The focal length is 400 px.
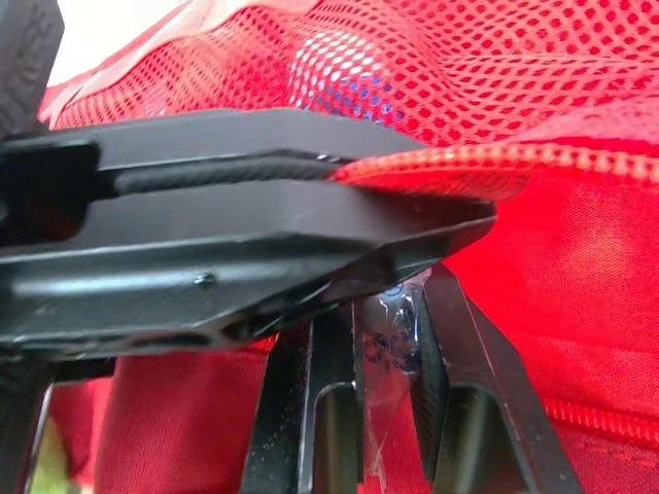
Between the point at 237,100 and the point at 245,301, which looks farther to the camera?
the point at 237,100

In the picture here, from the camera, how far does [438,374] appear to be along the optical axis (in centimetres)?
6.2

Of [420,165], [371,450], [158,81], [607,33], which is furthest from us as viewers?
[158,81]

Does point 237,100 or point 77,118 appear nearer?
point 237,100

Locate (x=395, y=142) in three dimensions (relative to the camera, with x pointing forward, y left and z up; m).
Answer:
(0.063, -0.010, 0.016)

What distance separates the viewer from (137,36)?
0.210m

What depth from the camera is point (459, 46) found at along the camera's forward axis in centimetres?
12.1

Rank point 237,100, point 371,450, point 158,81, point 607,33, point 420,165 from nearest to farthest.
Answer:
point 420,165 → point 371,450 → point 607,33 → point 237,100 → point 158,81

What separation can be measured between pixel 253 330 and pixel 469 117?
0.073m

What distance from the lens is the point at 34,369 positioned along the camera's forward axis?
0.069 m

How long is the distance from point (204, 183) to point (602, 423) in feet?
0.311

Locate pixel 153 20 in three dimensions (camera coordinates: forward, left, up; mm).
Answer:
(209, 92, 116)

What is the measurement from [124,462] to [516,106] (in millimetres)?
146

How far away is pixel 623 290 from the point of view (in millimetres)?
90

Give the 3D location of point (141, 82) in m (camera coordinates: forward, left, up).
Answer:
(0.183, 0.086, 0.073)

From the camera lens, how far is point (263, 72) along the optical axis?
5.41 inches

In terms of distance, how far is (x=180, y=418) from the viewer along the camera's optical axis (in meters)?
0.117

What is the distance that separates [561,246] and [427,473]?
0.062m

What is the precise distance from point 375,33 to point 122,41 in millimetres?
166

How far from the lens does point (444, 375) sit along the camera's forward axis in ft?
0.197

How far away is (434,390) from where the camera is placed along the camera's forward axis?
2.49 inches

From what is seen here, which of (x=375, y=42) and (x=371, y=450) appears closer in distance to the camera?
(x=371, y=450)
